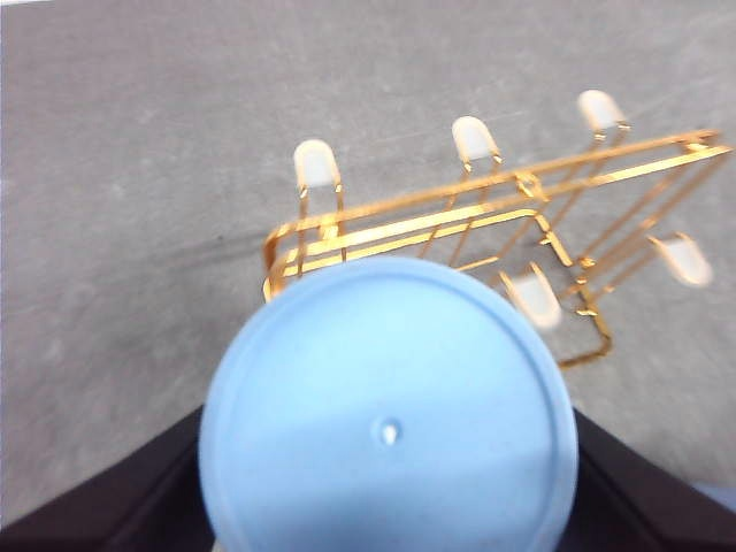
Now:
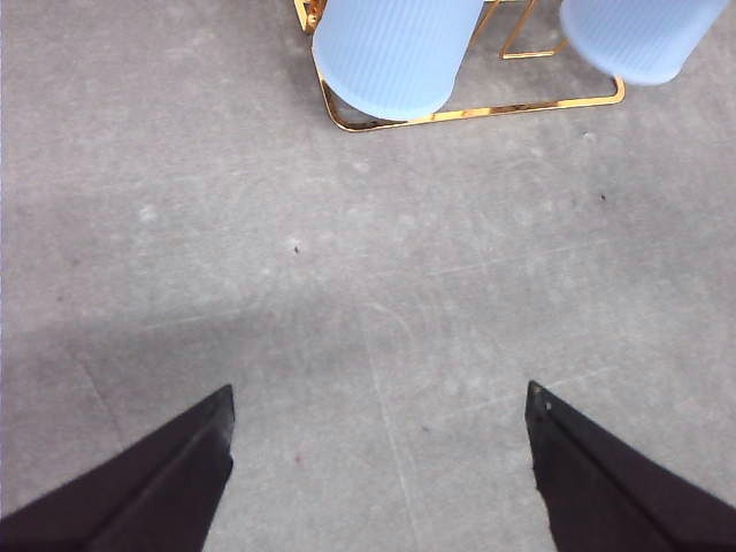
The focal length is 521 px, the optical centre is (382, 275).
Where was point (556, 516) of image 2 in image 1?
on the gripper
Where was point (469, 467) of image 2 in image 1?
out of view
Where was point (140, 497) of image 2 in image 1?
on the gripper
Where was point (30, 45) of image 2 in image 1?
[29, 417]
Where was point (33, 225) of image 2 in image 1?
out of view
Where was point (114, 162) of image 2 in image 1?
hidden
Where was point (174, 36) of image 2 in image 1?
[159, 377]
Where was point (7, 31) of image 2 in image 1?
[8, 405]
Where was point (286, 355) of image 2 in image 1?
out of view
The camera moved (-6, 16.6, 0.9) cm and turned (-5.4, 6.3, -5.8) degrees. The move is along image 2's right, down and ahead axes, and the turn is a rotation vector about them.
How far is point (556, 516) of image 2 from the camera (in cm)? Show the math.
Same point in image 1: it moves with the camera, so can't triangulate
Depth: about 11.0 cm
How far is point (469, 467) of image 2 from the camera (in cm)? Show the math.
Same point in image 1: out of view, so can't triangulate
Depth: about 28.4 cm
